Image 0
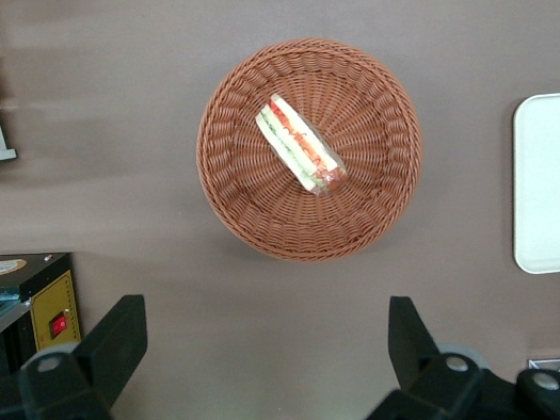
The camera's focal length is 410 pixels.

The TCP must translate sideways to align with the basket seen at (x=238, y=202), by 7.4 centimetres to the left.
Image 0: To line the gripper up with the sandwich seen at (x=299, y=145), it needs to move 1.1 centimetres to the right.
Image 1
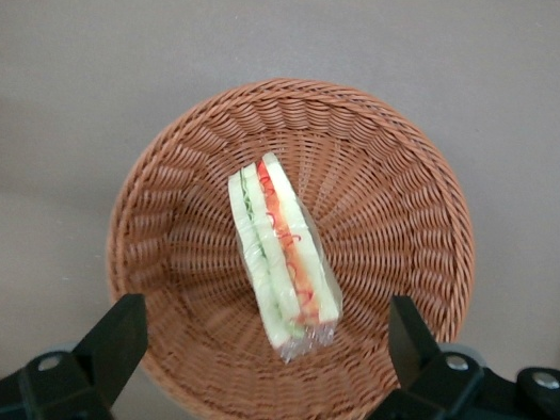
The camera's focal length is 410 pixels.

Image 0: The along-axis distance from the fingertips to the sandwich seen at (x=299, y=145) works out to 33.4 centimetres.
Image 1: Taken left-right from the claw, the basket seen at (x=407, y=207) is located 10.8 centimetres to the right.
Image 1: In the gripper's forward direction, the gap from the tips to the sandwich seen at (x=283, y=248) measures 11.6 centimetres.
